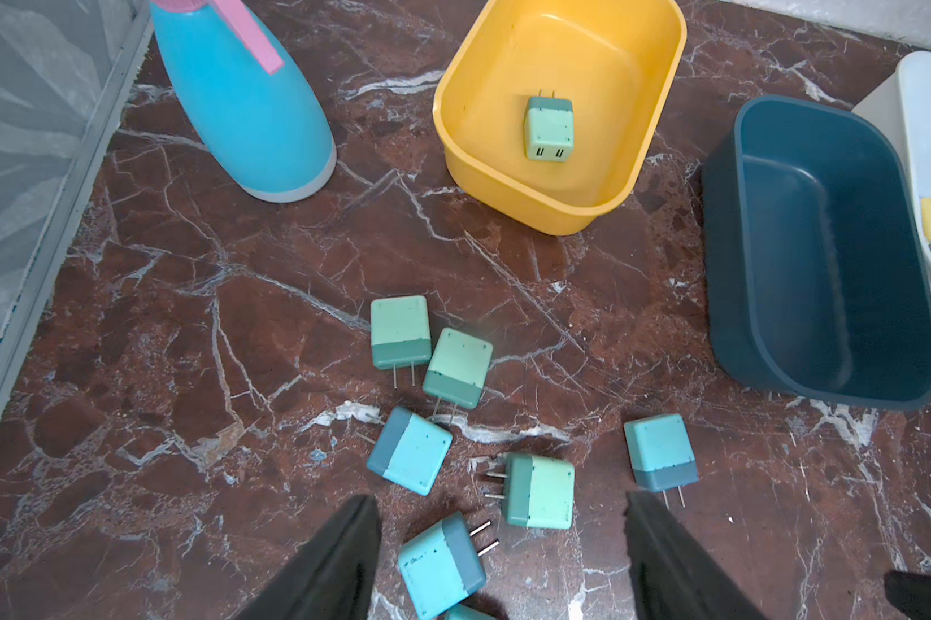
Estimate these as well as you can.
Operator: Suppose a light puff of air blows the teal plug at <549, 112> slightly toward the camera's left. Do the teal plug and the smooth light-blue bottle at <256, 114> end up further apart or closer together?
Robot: Closer together.
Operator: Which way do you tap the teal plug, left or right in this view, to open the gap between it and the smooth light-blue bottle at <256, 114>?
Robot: Right.
